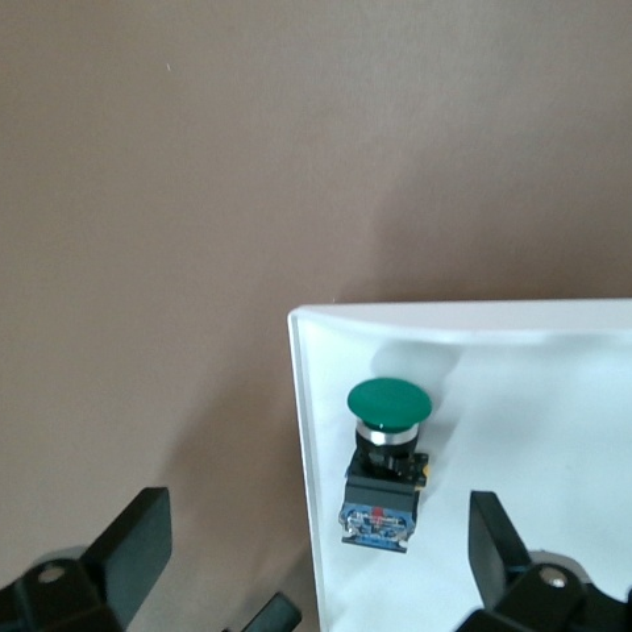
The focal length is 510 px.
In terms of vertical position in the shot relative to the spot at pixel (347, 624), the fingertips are further up.
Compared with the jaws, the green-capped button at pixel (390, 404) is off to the right.
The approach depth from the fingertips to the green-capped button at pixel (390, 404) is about 77 millimetres.
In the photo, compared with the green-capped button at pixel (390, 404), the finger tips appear lower.
